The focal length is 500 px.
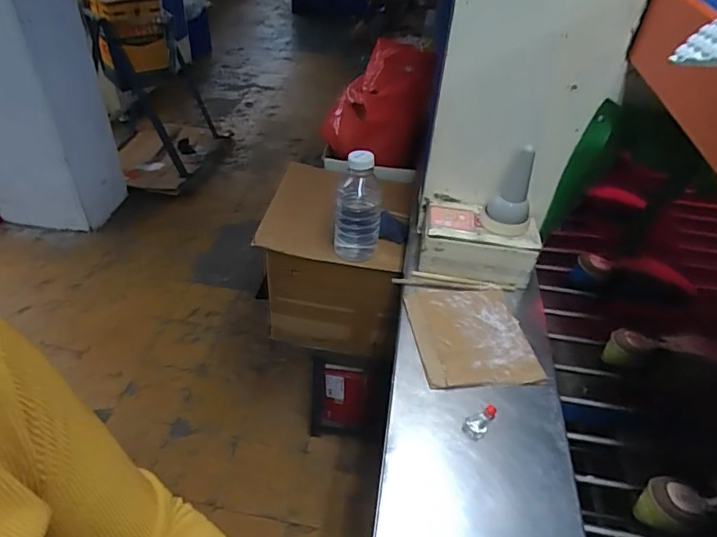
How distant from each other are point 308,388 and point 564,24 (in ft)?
3.952

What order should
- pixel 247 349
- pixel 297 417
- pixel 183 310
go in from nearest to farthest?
1. pixel 297 417
2. pixel 247 349
3. pixel 183 310

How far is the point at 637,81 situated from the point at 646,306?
0.427 meters

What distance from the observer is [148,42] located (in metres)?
2.269

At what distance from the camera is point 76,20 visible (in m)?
2.151

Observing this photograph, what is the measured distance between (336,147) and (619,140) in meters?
0.756

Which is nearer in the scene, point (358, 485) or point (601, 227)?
point (601, 227)

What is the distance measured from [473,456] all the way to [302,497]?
3.249 feet

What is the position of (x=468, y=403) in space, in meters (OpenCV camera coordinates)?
(0.153, 0.189, 0.711)

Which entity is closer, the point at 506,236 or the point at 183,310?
the point at 506,236

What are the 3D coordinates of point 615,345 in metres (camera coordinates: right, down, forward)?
(0.418, 0.126, 0.836)

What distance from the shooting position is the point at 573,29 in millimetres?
733

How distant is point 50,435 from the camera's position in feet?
0.692

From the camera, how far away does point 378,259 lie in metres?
1.108

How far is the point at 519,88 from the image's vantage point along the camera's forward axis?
819 mm

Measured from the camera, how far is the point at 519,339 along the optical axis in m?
0.809

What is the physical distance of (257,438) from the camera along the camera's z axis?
1.550m

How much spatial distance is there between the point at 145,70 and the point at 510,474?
2.409 meters

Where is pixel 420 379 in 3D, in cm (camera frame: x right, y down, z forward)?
(9.0, 16.1, 73.4)

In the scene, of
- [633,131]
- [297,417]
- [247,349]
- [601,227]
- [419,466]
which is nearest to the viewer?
[419,466]

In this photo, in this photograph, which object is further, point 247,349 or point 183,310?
point 183,310

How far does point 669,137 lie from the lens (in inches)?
33.31

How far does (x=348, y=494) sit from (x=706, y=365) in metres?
1.012
